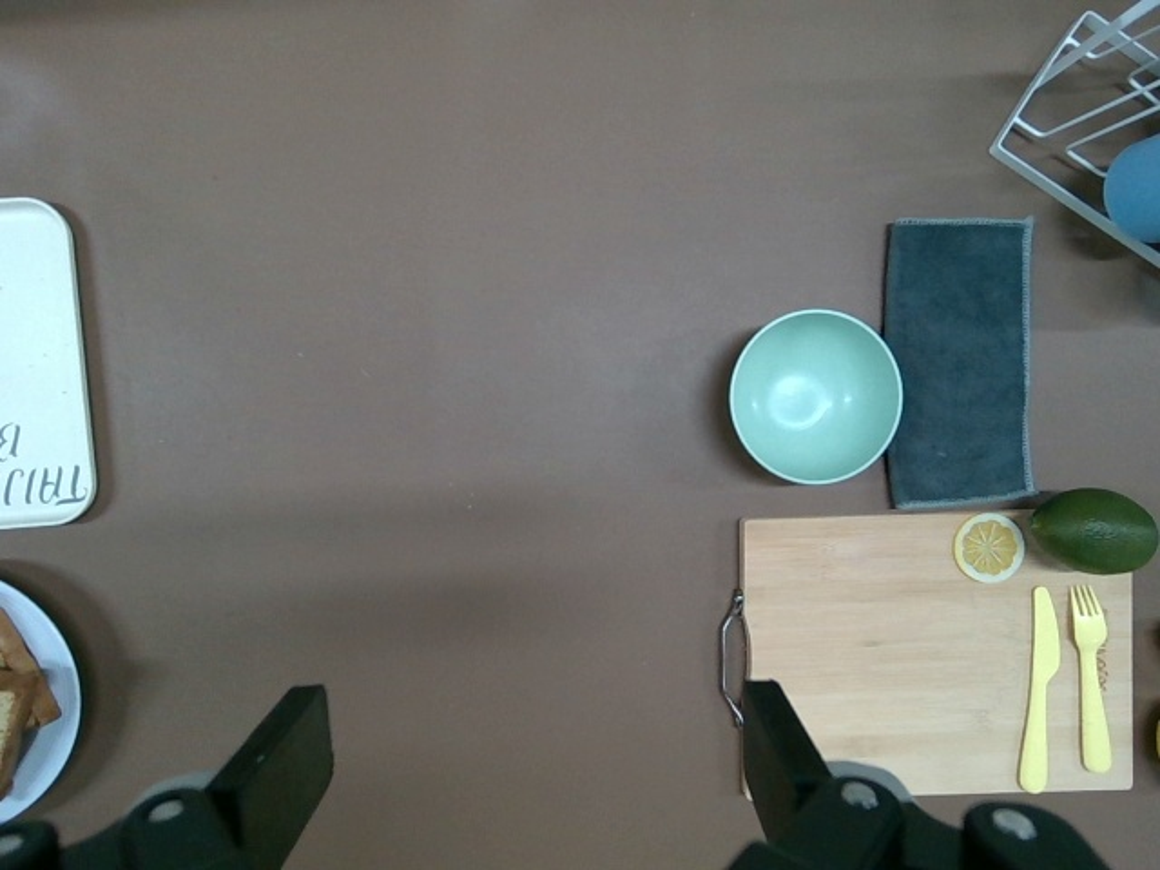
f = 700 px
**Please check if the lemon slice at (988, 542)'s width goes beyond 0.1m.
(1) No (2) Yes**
1

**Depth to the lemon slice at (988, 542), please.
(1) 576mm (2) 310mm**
1

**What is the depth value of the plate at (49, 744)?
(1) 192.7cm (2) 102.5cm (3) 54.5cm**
3

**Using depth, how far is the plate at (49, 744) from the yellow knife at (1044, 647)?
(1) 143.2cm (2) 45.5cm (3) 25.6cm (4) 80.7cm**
4

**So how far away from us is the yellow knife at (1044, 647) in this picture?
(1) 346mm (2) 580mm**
2

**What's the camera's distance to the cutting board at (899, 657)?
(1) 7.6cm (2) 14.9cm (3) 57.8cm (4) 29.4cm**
3

